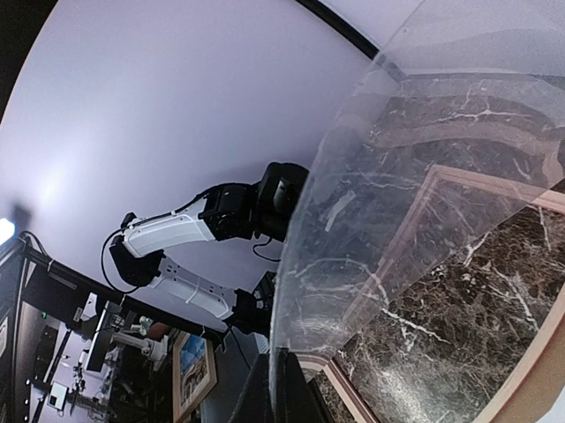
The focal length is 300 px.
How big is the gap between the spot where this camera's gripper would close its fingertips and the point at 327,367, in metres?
0.498

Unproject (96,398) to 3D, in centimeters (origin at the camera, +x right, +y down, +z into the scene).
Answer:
(-201.1, 211.3, 255.7)

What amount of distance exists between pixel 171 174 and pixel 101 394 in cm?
343.2

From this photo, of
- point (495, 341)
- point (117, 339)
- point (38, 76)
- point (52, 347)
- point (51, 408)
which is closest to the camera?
point (495, 341)

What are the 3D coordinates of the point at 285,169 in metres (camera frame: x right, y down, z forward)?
(0.016, -0.062, 0.440)

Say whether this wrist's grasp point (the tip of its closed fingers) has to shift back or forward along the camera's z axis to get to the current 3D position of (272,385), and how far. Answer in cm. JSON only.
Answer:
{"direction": "back", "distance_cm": 2.0}

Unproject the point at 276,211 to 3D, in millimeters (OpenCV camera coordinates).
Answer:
(3, -2, 459)

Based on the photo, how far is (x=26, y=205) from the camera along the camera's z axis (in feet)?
2.200

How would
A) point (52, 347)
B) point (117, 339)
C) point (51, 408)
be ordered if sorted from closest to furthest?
point (117, 339) → point (51, 408) → point (52, 347)

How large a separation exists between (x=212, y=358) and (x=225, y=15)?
3.411 ft

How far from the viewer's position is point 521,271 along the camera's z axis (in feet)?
0.984

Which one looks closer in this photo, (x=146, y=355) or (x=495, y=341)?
(x=495, y=341)

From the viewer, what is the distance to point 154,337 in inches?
56.30

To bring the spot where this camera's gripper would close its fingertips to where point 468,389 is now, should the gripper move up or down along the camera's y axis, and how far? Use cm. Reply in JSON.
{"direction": "down", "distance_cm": 17.6}

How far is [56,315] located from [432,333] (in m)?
1.084

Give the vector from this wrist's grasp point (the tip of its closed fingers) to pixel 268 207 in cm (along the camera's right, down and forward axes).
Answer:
(-0.9, -5.9, 36.3)

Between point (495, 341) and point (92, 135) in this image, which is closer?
point (495, 341)

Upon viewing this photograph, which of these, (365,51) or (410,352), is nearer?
(410,352)

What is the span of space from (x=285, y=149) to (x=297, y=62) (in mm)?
242

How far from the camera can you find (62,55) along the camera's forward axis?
575 millimetres

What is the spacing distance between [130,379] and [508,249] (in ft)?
12.775

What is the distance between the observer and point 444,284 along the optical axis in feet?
1.320

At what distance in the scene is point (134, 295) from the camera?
0.842 m

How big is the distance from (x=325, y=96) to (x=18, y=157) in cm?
88.4

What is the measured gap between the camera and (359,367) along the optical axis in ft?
1.511

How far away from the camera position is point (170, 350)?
1316 millimetres

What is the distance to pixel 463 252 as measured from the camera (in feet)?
1.307
